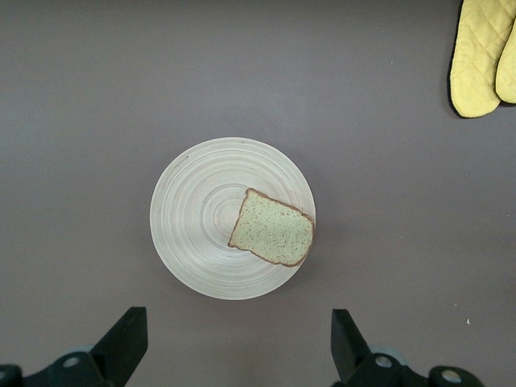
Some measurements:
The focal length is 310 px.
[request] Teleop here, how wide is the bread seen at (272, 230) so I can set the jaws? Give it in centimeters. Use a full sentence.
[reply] Side to side, the width of the bread seen at (272, 230) is about 13.9 cm.
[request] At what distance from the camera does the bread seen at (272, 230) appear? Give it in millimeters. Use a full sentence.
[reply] The camera is separated from the bread seen at (272, 230) by 558 mm.
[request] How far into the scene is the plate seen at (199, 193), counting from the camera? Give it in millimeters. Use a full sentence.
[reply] From where the picture was taken, the plate seen at (199, 193) is about 577 mm away.
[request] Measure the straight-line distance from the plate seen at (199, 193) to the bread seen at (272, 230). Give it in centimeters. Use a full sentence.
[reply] Measured point to point, the plate seen at (199, 193) and the bread seen at (272, 230) are 15.1 cm apart.
